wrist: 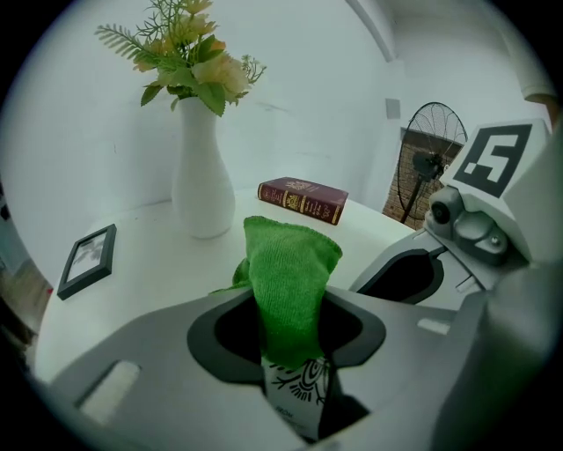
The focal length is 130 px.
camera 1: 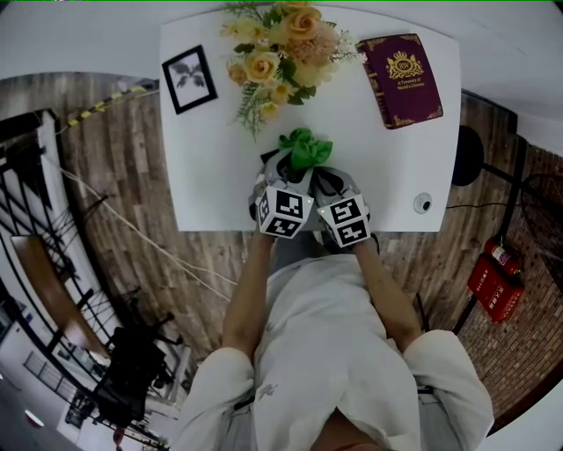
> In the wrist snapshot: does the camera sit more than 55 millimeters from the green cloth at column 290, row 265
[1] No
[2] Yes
2
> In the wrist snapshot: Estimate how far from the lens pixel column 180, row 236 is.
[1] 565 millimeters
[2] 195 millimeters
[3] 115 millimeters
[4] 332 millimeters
2
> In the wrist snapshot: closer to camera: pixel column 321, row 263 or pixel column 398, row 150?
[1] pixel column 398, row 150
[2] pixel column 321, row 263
2
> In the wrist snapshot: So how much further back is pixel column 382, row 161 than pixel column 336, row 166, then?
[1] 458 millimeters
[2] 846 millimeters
1
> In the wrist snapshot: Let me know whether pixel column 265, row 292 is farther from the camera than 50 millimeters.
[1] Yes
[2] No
1
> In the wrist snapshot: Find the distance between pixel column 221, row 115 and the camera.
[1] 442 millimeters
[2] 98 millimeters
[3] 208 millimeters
2
